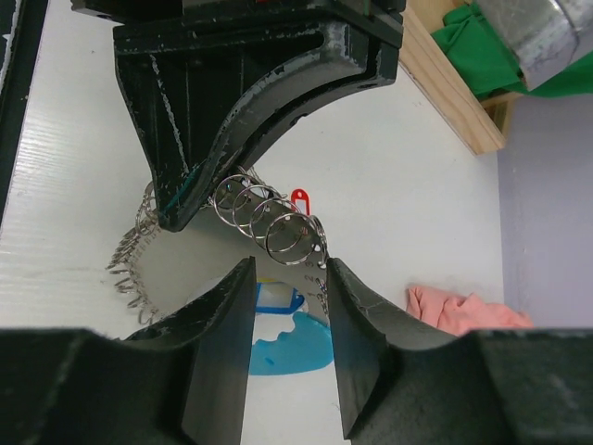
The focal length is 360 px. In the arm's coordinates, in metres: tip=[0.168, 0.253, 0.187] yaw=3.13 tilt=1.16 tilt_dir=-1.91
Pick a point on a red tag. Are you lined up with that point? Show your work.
Red tag: at (299, 197)
Where the gripper would land if it went straight down: (285, 264)
Offset right in the image ≈ 0.139 m
Offset up in the image ≈ 0.082 m
Image right, in the arm's axes = (cos(yaw), sin(yaw)) = (cos(3.13), sin(3.13)) = (-1.000, 0.012)
Image up, in the arm's axes = (-sin(yaw), cos(yaw)) = (-0.012, -1.000)
Move = offset right × image right + offset up × image up = 0.139 × (-1.000, 0.012) + 0.082 × (-0.012, -1.000) = (-0.140, -0.080) m
Target = tip + move = (0.168, 0.253) + (-0.140, -0.080) = (0.028, 0.173) m
Distance to move = √((-0.140)² + (-0.080)²) = 0.161 m
Lined up (within 0.02 m)? 0.161 ≥ 0.02, so no
